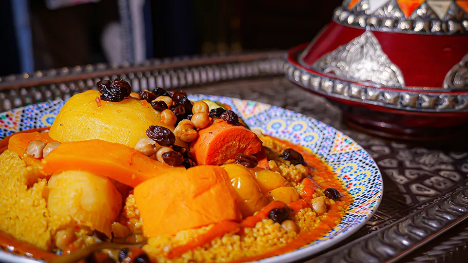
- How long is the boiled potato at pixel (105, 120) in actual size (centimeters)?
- 8.2 cm
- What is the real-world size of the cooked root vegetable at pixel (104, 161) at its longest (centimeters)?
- 8.8 cm
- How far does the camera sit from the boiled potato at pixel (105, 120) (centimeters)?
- 43.7 cm
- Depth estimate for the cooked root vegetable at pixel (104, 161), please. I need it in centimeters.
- 39.9 cm
